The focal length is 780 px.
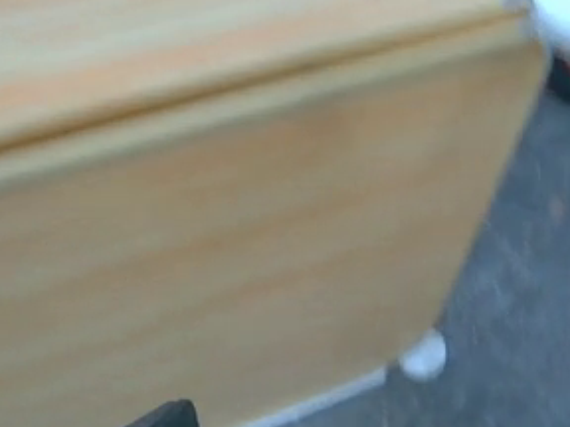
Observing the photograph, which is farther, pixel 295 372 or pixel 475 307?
pixel 475 307

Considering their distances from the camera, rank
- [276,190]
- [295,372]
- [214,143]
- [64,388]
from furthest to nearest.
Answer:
[295,372] > [64,388] > [276,190] > [214,143]

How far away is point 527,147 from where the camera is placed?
25.38 inches

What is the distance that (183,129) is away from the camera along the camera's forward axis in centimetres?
24.9

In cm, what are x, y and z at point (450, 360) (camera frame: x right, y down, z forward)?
(11.7, 10.4, 53.4)

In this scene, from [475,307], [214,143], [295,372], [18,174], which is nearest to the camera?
[18,174]

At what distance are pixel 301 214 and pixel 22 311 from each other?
0.11 m

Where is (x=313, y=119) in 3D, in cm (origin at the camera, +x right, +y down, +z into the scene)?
(1.1, -3.1, 27.1)

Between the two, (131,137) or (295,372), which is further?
(295,372)

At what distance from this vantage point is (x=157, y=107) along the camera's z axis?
0.25 m

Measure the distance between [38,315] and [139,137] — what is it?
0.304ft

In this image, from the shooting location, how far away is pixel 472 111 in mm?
308

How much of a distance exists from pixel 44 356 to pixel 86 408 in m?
0.07

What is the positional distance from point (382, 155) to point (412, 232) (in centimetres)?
7.5

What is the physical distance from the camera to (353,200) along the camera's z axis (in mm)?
325

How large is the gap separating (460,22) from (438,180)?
0.09 meters

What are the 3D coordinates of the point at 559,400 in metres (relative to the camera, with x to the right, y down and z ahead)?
(0.194, 0.132, 0.518)

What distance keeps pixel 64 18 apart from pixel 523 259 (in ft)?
1.36

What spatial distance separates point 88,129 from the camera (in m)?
0.24

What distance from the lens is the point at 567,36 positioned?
0.27 metres

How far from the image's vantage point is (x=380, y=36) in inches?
10.50

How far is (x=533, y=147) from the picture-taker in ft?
2.12

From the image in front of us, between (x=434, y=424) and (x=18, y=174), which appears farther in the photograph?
(x=434, y=424)
